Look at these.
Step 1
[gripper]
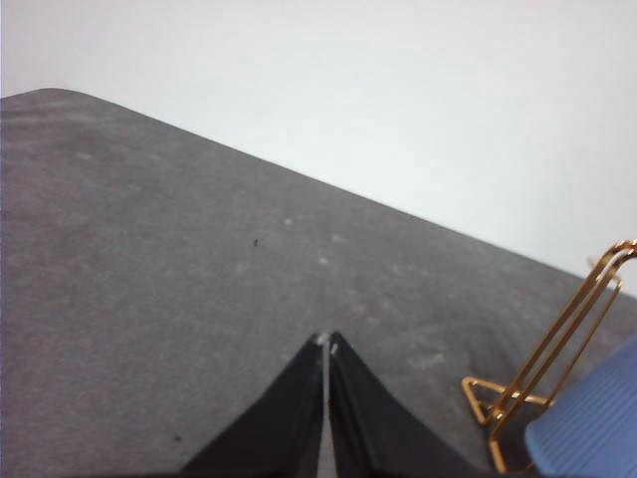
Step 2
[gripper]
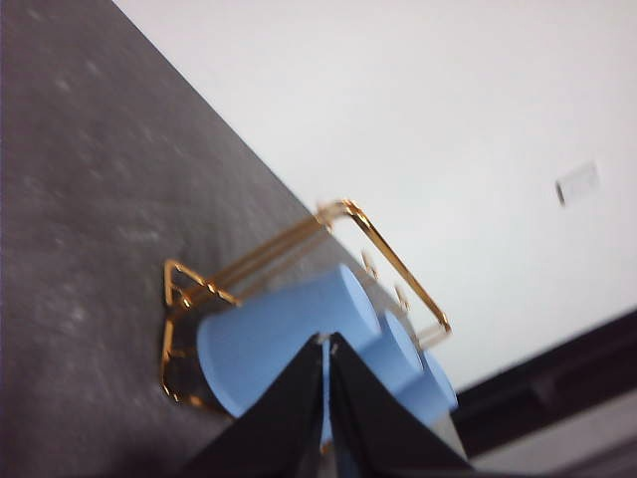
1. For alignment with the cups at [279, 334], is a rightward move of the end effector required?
no
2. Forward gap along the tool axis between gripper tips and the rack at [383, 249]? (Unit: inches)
9.5 inches
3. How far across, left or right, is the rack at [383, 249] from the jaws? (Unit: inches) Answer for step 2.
right by 1.8 inches
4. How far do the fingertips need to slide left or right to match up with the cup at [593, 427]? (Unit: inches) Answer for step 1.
right by 6.0 inches
